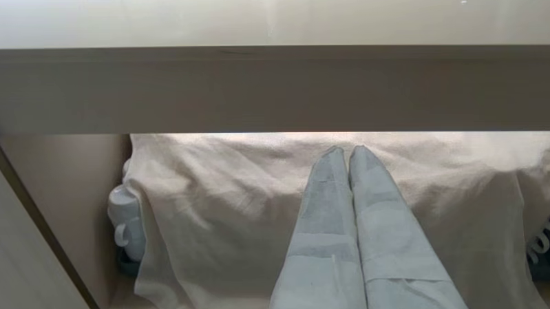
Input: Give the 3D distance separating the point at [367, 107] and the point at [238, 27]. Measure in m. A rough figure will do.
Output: 0.15 meters
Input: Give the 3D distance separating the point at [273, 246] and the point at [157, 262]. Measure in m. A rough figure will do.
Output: 0.20 meters
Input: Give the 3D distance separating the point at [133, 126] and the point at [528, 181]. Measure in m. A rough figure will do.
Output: 0.59 meters
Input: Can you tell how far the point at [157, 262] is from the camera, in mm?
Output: 783 millimeters
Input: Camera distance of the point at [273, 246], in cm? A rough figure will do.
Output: 76 centimeters
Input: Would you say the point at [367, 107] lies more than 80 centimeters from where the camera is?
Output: no
